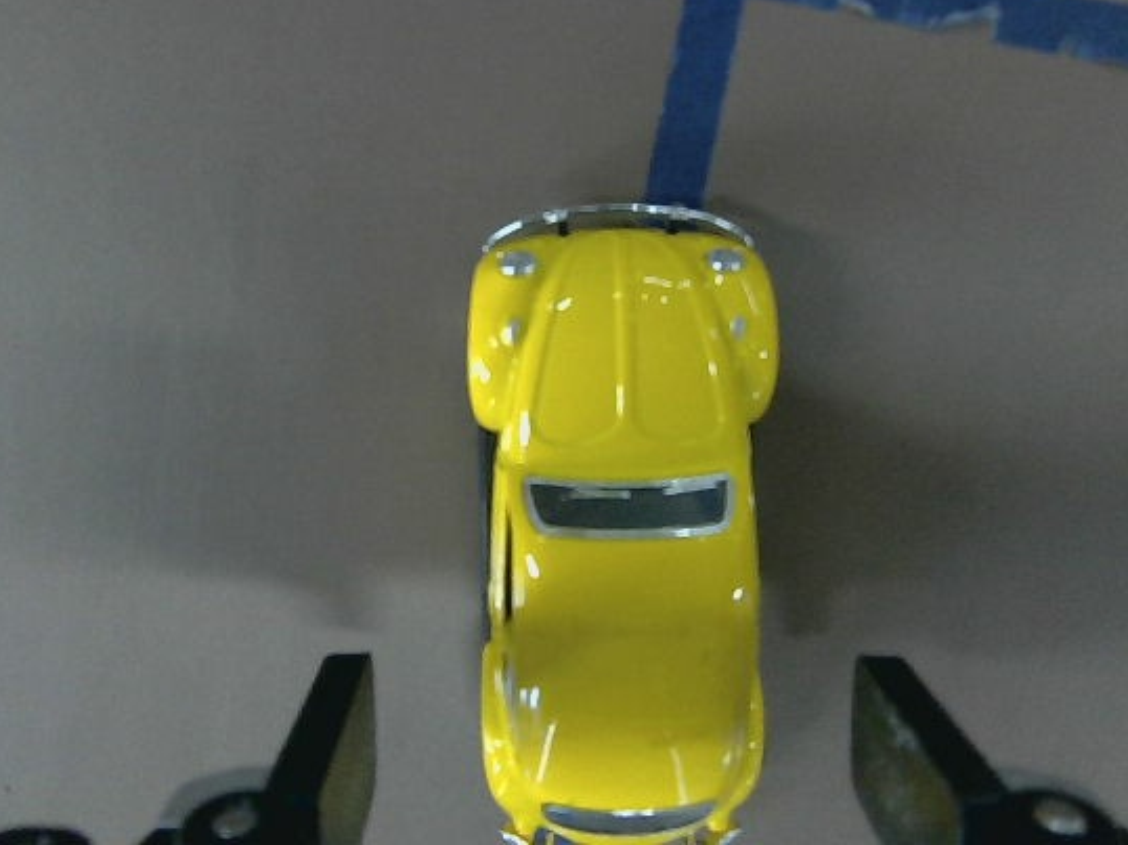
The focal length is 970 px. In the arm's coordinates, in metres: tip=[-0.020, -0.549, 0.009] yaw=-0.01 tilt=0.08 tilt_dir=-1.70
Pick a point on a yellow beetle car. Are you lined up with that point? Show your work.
Yellow beetle car: at (623, 342)
Where the gripper would land: (609, 693)
Error right in the picture ≈ 0.001 m
Error up in the picture ≈ 0.061 m
Picture right, in the arm's axes = (cos(yaw), sin(yaw)) = (cos(-0.01), sin(-0.01)) = (1.000, -0.010)
Picture up, in the arm's axes = (-sin(yaw), cos(yaw)) = (0.010, 1.000)
Move = error right · picture right + error up · picture up = 0.001 · (1.000, -0.010) + 0.061 · (0.010, 1.000) = (0.002, 0.061) m
Goal = tip + move = (-0.020, -0.549) + (0.002, 0.061) = (-0.018, -0.488) m
Length of the move = √(0.002² + 0.061²) = 0.061 m
Lined up (within 0.02 m)? 0.061 ≥ 0.02, so no
